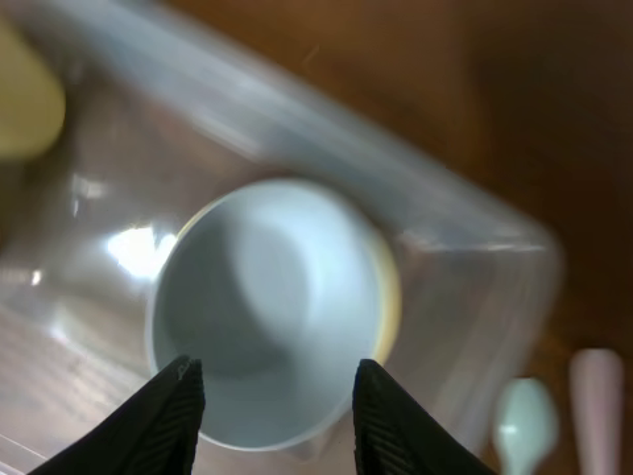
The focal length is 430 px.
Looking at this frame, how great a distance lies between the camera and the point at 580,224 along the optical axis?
0.954ft

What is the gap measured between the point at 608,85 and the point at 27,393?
0.41 meters

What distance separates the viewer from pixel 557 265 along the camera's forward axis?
28.9 cm

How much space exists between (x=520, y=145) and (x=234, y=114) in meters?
0.18

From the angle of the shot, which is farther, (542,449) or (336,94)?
(542,449)

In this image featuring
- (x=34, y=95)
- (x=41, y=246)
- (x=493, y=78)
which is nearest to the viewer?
(x=34, y=95)

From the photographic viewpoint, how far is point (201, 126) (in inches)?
10.11

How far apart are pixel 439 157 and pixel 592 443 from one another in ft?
0.68

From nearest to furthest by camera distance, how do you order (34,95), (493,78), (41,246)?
(34,95) < (41,246) < (493,78)

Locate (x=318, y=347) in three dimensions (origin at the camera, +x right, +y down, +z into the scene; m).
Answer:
(0.001, 0.064, 0.252)

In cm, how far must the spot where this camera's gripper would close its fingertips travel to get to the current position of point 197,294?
16.3

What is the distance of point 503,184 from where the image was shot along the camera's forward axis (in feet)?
0.93

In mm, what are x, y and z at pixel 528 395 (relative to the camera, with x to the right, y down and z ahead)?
(134, 100, 286)

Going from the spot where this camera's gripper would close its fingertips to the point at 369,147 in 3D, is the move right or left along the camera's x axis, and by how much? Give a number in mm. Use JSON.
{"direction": "right", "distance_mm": 42}

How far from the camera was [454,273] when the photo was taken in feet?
0.92

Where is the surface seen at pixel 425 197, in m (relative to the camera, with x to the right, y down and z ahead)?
(0.067, -0.025, 0.277)

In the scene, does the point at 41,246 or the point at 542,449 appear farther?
the point at 542,449

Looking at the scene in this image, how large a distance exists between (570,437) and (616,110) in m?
0.21

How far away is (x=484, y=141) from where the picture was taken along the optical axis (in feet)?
0.92

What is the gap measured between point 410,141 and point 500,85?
0.07 metres

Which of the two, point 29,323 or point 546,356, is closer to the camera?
point 29,323

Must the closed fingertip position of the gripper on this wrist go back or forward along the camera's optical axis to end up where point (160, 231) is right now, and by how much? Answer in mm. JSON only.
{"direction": "forward", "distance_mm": 161}

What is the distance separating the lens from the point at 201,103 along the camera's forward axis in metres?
0.26

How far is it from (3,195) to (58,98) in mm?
70

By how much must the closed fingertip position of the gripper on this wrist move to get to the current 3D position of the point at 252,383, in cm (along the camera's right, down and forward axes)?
(-2.8, 5.2, 15.8)

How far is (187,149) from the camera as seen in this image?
0.26 meters

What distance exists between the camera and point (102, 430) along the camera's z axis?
63 millimetres
